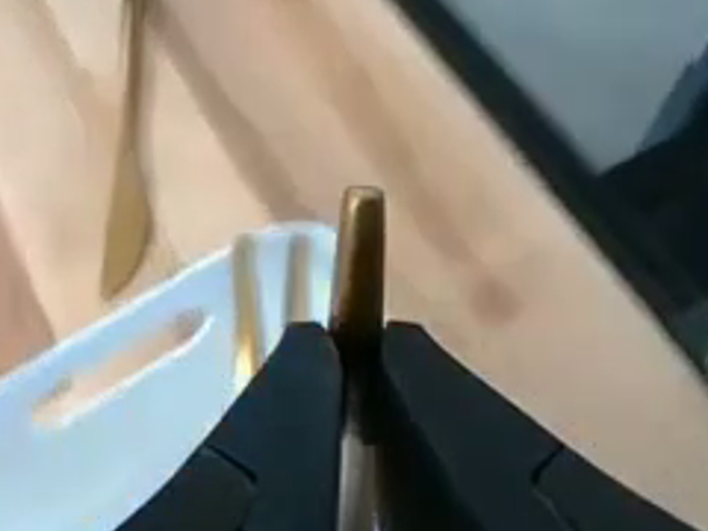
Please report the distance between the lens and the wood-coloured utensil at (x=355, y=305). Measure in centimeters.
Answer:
10.5 cm.
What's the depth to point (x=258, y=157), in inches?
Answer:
14.2 in from the camera.
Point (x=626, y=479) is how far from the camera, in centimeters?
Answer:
Its depth is about 30.2 cm.
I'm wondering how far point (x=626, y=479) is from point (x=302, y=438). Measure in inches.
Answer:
Roughly 9.7 in in a straight line.
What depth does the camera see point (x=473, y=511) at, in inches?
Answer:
Roughly 2.6 in.
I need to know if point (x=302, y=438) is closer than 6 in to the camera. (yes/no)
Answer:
yes
